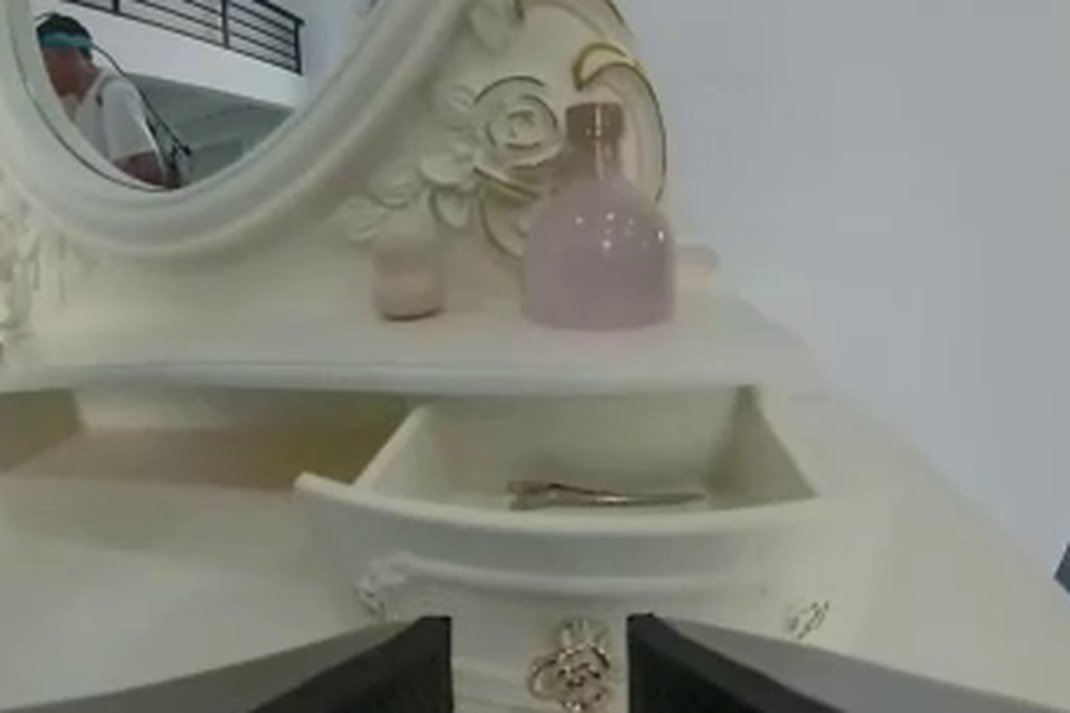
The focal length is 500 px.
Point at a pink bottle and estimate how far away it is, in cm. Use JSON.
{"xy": [601, 240], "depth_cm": 22.7}
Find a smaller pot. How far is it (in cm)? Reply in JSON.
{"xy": [409, 273], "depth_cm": 27.4}
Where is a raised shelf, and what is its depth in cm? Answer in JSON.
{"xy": [455, 343], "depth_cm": 22.6}
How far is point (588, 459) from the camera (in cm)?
25.4
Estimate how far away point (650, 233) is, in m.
0.227
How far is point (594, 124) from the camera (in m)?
0.222
